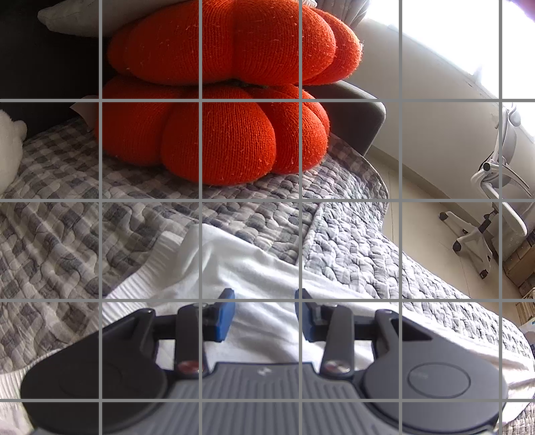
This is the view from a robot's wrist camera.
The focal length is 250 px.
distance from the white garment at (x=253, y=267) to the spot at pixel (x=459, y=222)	185.7 centimetres
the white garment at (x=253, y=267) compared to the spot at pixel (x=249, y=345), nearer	the spot at pixel (x=249, y=345)
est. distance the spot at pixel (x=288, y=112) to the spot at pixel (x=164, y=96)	14.9 centimetres
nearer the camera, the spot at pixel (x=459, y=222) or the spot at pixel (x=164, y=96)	the spot at pixel (x=164, y=96)
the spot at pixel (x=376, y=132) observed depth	43.4 centimetres
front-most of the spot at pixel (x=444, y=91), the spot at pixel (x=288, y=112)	the spot at pixel (x=288, y=112)
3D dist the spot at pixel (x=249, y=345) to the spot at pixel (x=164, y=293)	6.6 centimetres
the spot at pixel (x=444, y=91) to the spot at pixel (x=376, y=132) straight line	162.6 centimetres
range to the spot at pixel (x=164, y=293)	15.6 centimetres
